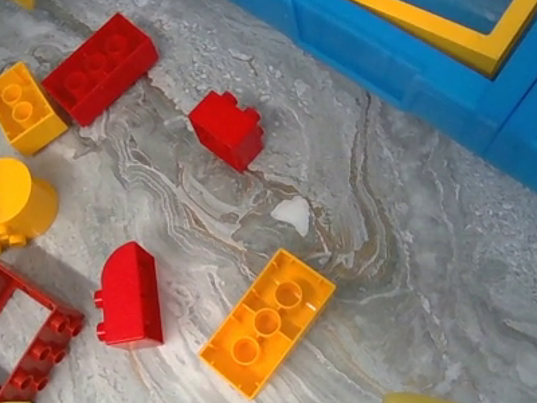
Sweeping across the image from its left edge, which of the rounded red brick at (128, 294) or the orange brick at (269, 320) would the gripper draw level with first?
the rounded red brick
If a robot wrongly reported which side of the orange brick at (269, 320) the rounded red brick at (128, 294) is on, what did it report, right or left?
right
